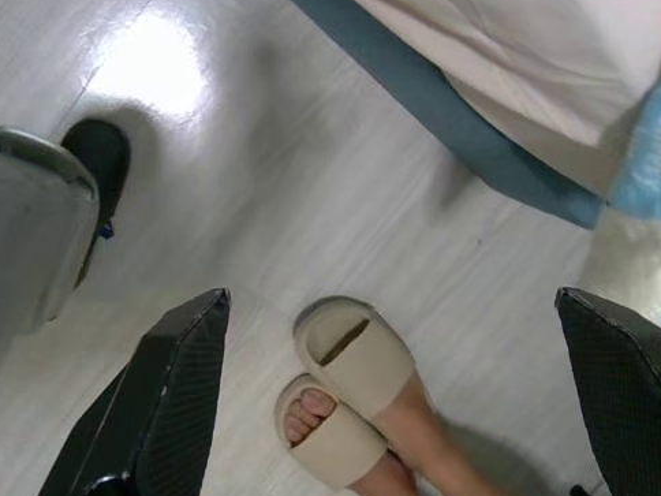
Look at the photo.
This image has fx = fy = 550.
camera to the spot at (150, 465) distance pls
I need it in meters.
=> roughly 0.07 m
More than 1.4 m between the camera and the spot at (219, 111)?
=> no
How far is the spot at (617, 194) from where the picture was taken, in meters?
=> roughly 0.34 m
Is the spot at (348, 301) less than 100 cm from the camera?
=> yes
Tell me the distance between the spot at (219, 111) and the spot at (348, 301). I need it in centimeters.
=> roughly 27 cm
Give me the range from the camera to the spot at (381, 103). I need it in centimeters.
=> roughly 64 cm
